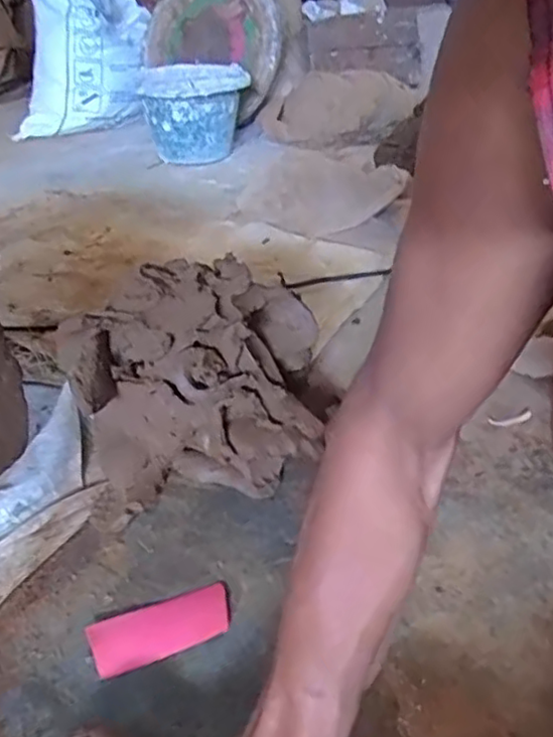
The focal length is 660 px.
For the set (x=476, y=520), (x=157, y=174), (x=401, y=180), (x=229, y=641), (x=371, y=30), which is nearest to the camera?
(x=229, y=641)

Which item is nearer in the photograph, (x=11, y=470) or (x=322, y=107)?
(x=11, y=470)

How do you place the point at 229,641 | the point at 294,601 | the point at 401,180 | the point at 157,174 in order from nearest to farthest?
the point at 294,601 < the point at 229,641 < the point at 401,180 < the point at 157,174

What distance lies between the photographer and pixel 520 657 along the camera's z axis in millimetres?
482

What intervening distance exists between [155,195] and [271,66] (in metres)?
0.435

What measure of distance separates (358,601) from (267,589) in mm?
167

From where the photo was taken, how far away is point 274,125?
143.2 centimetres

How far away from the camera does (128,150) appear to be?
1494 millimetres

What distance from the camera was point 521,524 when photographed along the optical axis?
0.583 m

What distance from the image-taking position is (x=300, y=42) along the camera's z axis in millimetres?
1559

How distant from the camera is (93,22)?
4.947 feet

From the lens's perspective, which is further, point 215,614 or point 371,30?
point 371,30

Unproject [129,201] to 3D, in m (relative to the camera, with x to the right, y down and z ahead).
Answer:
(-0.264, -0.299, 1.185)

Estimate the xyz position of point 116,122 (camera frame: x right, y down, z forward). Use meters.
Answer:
(-0.390, -0.599, 1.611)

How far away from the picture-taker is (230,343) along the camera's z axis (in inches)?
22.46

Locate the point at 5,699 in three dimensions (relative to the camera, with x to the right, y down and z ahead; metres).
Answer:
(-0.191, 0.234, 0.454)

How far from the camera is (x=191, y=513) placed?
60.2 cm

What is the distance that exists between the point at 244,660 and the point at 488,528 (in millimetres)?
242

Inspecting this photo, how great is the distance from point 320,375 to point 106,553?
0.350 meters

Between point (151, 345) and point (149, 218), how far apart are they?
24.01 inches

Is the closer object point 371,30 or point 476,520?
point 476,520

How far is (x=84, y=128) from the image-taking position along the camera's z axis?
1.598 m

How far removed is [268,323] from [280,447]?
121 millimetres
